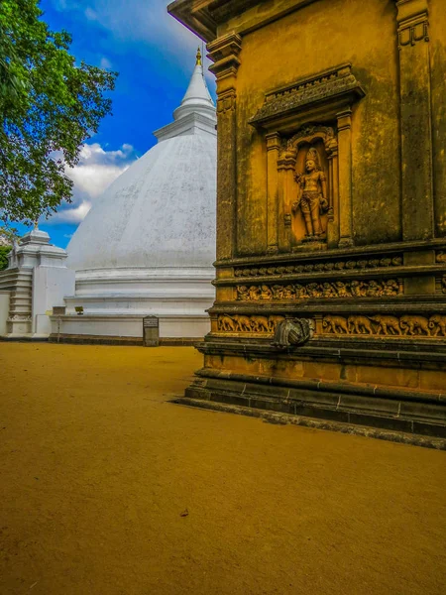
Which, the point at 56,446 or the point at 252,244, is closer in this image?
the point at 56,446

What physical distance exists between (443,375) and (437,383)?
100mm

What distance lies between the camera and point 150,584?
6.71 feet

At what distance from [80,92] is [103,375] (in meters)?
6.84

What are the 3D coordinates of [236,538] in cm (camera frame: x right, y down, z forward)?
(8, 136, 245)

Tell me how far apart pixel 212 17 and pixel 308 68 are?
7.04 feet

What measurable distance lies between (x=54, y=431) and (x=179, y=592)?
3018mm

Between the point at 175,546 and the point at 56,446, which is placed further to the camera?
the point at 56,446

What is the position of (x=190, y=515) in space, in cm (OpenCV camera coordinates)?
(-20, 137, 272)

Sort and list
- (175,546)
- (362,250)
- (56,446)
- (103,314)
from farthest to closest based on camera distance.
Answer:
(103,314), (362,250), (56,446), (175,546)

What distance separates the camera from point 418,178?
4.74 m

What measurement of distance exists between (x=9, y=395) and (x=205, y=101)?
74.4ft

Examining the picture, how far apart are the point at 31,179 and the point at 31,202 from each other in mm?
568

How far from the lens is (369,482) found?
3199 millimetres

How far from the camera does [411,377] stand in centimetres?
448

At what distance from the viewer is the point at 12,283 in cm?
1991

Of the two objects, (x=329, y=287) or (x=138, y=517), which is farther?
(x=329, y=287)

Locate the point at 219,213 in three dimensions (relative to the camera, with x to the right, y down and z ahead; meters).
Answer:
(-0.05, -1.26, 6.50)

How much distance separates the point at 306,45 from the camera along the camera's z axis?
5852 mm

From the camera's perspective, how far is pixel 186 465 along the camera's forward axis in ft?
11.7

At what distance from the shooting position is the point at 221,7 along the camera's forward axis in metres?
6.63

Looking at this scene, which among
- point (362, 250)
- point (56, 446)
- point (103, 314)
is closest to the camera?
point (56, 446)

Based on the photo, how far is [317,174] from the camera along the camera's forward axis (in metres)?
5.71
